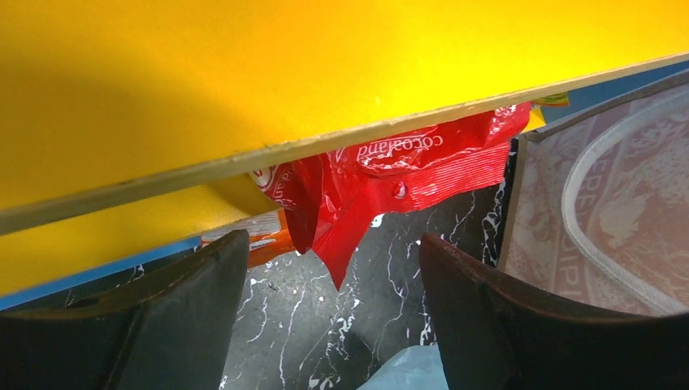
### Please tell me the depth of the yellow shelf board at 244,73 as seen from the camera. [cm] Just the number.
5.4

### how far away is the orange packet at 260,235 from the camera in this shot
[cm] Just the number.
25.5

### Which one's further back, the surface at 325,175 or the red food packet at 391,171?
red food packet at 391,171

### What distance separates the red food packet at 391,171 from the surface at 478,295? [cm] Just the number.
8.0

### Can you tell how far the surface at 111,305 is from the camera? [cm] Just the number.
7.1

### Please tell me the depth of the surface at 585,286 as seen from the camera. [cm] Just the number.
29.3

